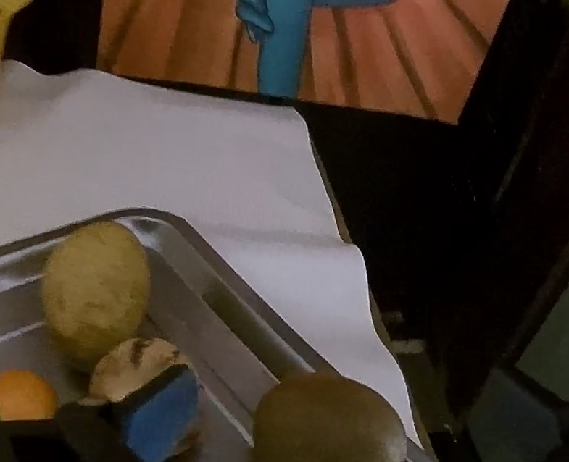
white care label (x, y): no white care label in view
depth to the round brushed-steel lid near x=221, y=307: not in the image
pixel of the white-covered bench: x=163, y=160
